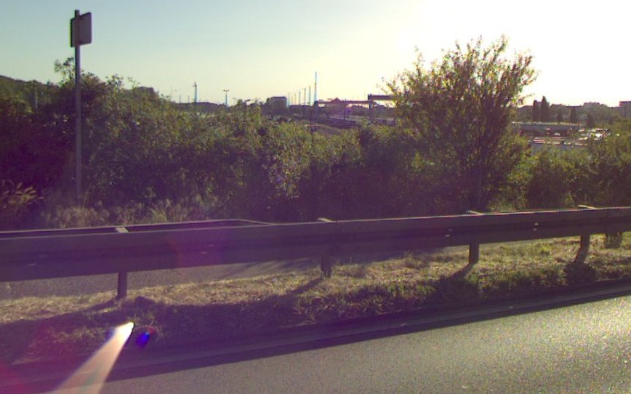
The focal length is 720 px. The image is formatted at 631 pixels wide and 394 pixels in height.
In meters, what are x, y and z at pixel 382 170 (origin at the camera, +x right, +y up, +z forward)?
(1.08, 0.43, 11.64)

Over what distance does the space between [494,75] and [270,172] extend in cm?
585

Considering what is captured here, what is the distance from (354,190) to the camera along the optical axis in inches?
461

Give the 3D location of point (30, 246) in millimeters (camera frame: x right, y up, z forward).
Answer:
(-2059, -344, 5191)

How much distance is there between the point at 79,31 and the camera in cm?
817

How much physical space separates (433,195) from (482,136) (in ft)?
4.51

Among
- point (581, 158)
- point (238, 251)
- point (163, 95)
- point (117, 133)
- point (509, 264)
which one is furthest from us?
point (581, 158)

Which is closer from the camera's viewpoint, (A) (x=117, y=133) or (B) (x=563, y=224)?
(B) (x=563, y=224)

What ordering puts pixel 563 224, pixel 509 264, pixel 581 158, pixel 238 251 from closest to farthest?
pixel 238 251 → pixel 509 264 → pixel 563 224 → pixel 581 158

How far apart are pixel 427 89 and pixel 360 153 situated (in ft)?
6.93

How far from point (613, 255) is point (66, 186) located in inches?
259

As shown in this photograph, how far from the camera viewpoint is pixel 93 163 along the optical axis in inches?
359

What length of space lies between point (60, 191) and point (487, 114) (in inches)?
305

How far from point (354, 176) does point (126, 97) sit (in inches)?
158

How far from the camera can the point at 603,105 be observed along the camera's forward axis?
750 inches

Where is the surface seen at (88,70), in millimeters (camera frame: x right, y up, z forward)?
(-3121, 1674, 9729)

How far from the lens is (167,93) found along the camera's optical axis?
434 inches

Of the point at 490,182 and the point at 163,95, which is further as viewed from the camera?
the point at 490,182

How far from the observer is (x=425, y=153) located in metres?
13.7

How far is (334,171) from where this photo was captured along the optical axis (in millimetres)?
11145

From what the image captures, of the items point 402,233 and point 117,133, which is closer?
point 402,233

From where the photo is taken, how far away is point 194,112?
1052 centimetres

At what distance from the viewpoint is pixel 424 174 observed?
14.0 meters
